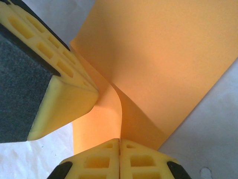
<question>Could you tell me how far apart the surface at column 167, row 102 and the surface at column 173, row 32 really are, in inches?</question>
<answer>1.6 in.</answer>
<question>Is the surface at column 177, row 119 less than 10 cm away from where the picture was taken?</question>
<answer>Yes.</answer>
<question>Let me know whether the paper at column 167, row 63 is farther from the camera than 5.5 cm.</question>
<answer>Yes.</answer>
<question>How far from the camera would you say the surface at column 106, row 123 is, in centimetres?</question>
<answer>10.0 cm.</answer>
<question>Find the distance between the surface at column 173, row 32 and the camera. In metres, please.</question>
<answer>0.084 m.</answer>
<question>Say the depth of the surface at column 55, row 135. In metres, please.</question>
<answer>0.121 m.</answer>
